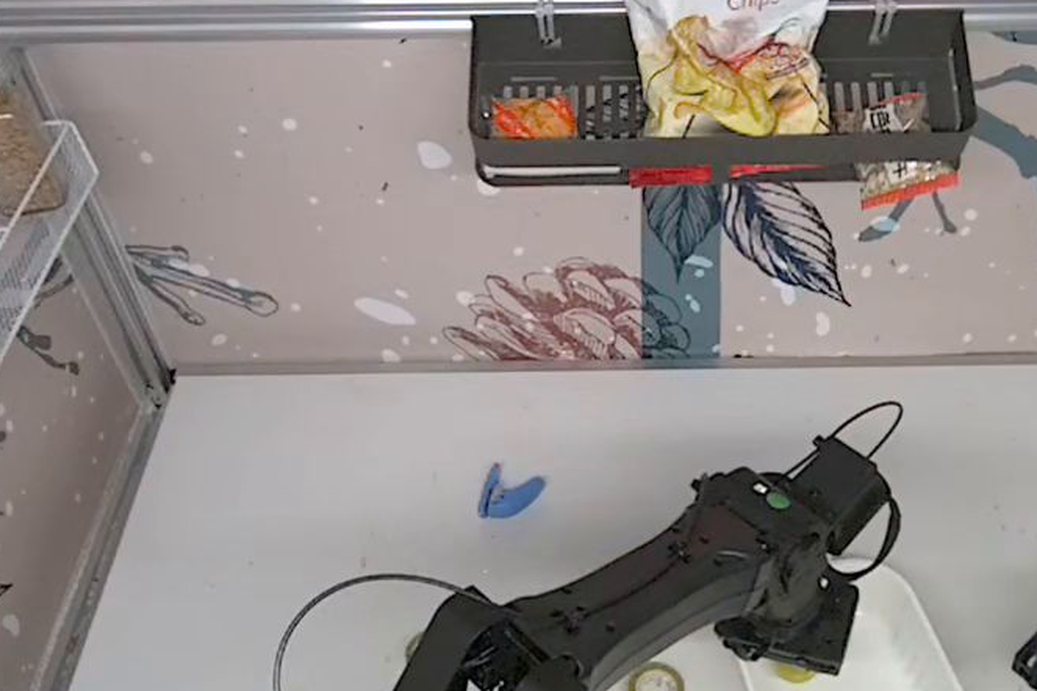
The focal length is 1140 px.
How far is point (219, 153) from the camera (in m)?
1.09
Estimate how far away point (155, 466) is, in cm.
116.7
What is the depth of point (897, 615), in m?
0.97
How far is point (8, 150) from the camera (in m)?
0.86
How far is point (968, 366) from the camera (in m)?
1.26
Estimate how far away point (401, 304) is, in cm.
122.2
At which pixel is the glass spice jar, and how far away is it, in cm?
(22, 179), 86.7 cm
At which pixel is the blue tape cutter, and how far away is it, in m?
(499, 501), 1.095 m
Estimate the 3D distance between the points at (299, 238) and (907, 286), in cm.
63.7
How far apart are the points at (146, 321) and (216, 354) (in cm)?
7.8
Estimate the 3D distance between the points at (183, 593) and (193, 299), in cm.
33.7
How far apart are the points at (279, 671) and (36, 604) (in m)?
0.66
